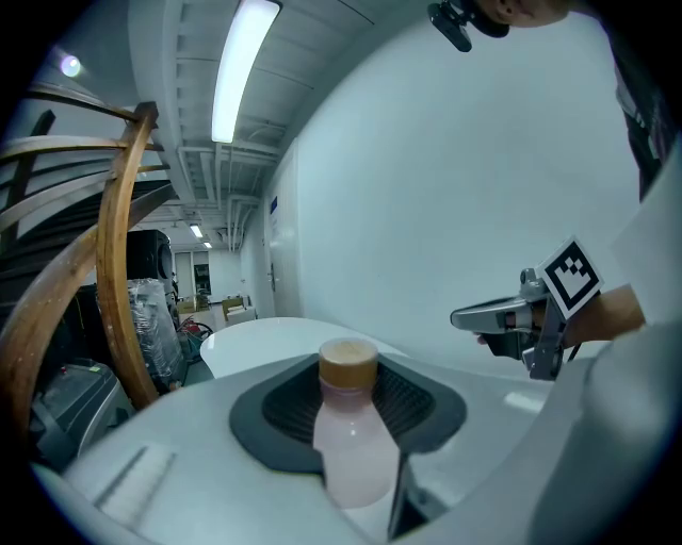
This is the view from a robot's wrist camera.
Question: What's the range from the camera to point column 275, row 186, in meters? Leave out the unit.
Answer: 1.47

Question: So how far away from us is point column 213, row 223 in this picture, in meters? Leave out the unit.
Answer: 2.79

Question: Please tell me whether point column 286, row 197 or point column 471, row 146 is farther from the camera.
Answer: point column 286, row 197

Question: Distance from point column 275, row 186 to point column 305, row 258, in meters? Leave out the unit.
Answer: 1.03

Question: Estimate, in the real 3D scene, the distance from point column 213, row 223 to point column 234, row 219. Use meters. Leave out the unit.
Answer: 0.66

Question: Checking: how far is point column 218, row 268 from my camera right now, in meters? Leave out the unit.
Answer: 3.24

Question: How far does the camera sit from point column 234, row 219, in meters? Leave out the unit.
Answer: 2.68

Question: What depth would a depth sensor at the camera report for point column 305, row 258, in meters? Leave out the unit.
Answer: 1.01

